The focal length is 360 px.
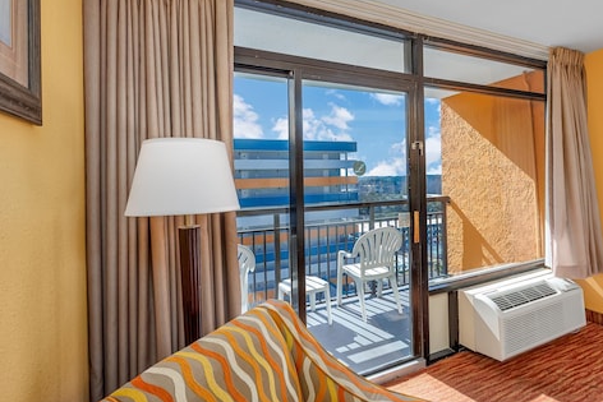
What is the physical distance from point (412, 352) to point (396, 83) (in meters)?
1.87

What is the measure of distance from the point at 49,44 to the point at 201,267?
3.29 ft

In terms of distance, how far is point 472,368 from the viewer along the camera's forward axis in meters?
2.46

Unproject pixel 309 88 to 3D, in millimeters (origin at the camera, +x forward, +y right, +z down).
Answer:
(2104, 56, -679)

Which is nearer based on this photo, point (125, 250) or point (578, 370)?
point (125, 250)

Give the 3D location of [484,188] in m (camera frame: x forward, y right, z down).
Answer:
(3.03, 1.62, -0.12)

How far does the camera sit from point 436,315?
8.61 ft

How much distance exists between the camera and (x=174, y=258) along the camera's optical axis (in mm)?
1650

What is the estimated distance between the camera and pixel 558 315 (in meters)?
2.67

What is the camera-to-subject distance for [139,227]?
158 cm

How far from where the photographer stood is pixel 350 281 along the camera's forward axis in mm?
2712

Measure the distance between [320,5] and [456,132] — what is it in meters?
1.57

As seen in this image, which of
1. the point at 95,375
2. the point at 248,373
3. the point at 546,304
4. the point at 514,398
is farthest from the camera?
the point at 546,304

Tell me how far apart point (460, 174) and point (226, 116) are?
209cm

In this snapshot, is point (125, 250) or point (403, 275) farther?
point (403, 275)

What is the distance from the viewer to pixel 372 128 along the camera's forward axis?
7.62ft

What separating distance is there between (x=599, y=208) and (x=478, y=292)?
1466mm

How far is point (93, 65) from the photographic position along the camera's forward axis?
1.48 m

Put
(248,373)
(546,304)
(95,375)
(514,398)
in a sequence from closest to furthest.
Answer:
1. (248,373)
2. (95,375)
3. (514,398)
4. (546,304)

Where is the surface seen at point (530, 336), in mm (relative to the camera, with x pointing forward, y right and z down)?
(2530, 1657, 970)

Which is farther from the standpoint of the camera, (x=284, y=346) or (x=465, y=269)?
(x=465, y=269)

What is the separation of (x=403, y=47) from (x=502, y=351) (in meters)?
2.20

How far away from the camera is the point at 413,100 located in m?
2.38
